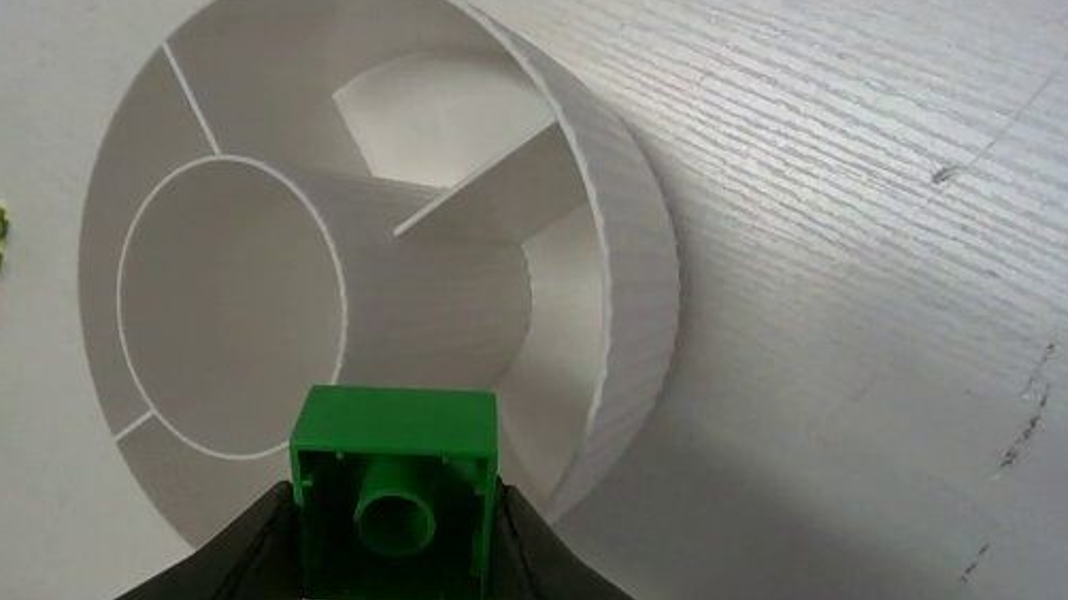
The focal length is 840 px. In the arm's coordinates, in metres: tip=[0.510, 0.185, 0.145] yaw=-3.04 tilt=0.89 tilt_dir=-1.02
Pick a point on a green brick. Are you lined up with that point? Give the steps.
Green brick: pixel (394, 467)
Spot straight below the gripper: (399, 503)
Gap right in the picture ≈ 0.007 m
Gap up in the picture ≈ 0.009 m
Picture right, in the arm's axes = (cos(yaw), sin(yaw)) = (cos(-3.04), sin(-3.04)) = (-0.995, -0.101)
Picture up, in the arm's axes = (-sin(yaw), cos(yaw)) = (0.101, -0.995)
Move = gap right × picture right + gap up × picture up = 0.007 × (-0.995, -0.101) + 0.009 × (0.101, -0.995) = (-0.006, -0.010) m
Target = tip + move = (0.510, 0.185) + (-0.006, -0.010) = (0.504, 0.175) m
Distance to move = √((-0.006)² + (-0.010)²) = 0.012 m
Lined up (within 0.02 m)? 0.012 < 0.02, so yes
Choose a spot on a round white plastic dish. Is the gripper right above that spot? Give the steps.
Round white plastic dish: pixel (352, 186)
Spot straight below the gripper: (399, 503)
Gap right in the picture ≈ -0.025 m
Gap up in the picture ≈ 0.060 m
Picture right, in the arm's axes = (cos(yaw), sin(yaw)) = (cos(-3.04), sin(-3.04)) = (-0.995, -0.101)
Picture up, in the arm's axes = (-sin(yaw), cos(yaw)) = (0.101, -0.995)
Move = gap right × picture right + gap up × picture up = -0.025 × (-0.995, -0.101) + 0.060 × (0.101, -0.995) = (0.031, -0.057) m
Target = tip + move = (0.510, 0.185) + (0.031, -0.057) = (0.541, 0.128) m
Distance to move = √(0.031² + (-0.057)²) = 0.065 m
Lined up (within 0.02 m)? 0.065 ≥ 0.02, so no
